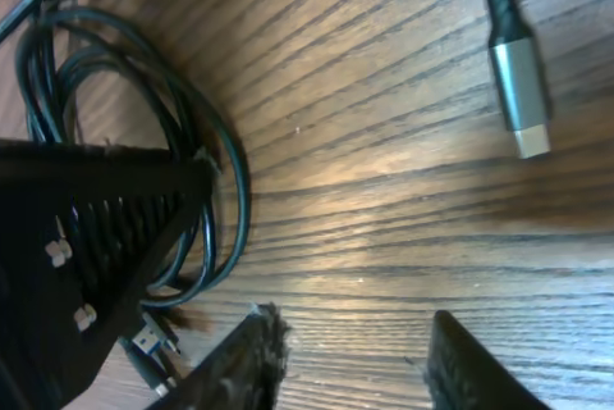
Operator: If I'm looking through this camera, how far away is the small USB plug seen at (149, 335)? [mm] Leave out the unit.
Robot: 208
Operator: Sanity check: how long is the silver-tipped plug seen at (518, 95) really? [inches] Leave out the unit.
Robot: 1.1
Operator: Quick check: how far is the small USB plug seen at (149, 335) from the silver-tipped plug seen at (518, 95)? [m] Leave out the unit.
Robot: 0.206
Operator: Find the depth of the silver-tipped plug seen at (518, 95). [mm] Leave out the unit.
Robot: 104
